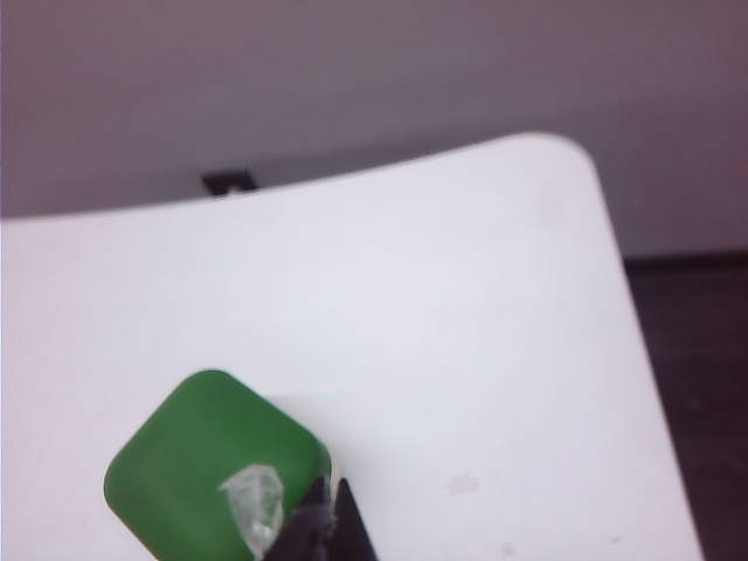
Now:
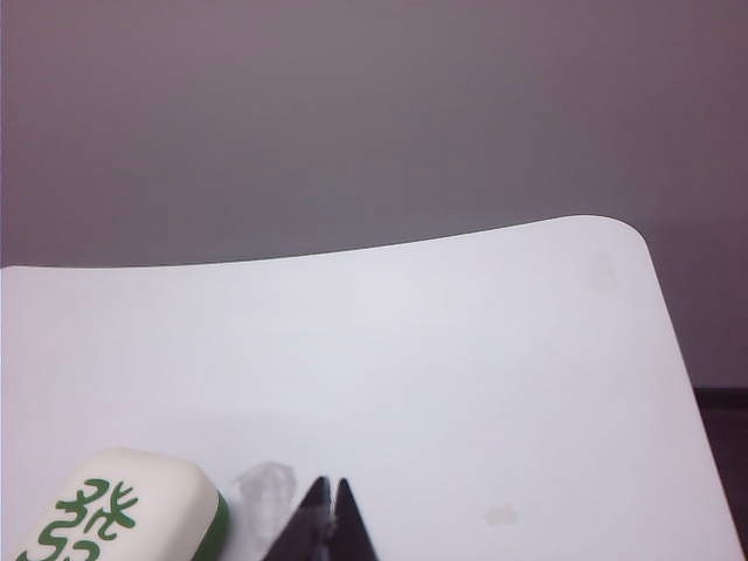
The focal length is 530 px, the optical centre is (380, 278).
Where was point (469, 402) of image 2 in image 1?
[422, 360]
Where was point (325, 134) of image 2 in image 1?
[235, 31]
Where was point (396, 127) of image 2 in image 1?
[316, 19]
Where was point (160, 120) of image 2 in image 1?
[36, 27]
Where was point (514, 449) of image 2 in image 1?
[469, 406]
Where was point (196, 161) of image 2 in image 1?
[89, 71]
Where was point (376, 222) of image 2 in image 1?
[306, 126]
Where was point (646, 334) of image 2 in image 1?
[592, 272]
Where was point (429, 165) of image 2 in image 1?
[357, 60]
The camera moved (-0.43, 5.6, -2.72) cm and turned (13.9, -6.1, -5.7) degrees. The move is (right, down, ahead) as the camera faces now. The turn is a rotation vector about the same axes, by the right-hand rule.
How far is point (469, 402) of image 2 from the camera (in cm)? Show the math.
Same point in image 1: (422, 360)
Lens distortion: small
With the camera's turn undone = (422, 360) rotated by (-13.9, 6.1, 5.7) degrees = (469, 509)
Shift in y = 509 - 402 = 107 px
Pixels from centre = 509 - 278 = 231 px
Depth = (focal length × move down - pixels from centre × move ahead) / shift = (530 × 5.6 - 231 × (-2.72)) / 107 = (2968 - (-628.32)) / 107 = 3596.32 / 107 = 33.6 cm
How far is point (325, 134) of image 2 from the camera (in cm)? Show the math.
Same point in image 1: (235, 31)
Lens distortion: small
With the camera's turn undone = (235, 31) rotated by (-13.9, 6.1, 5.7) degrees = (320, 168)
Shift in y = 168 - 134 = 34 px
Pixels from centre = 168 - 278 = -110 px
Depth = (focal length × move down - pixels from centre × move ahead) / shift = (530 × 5.6 - (-110) × (-2.72)) / 34 = (2968 - 299.2) / 34 = 2668.8 / 34 = 78.5 cm
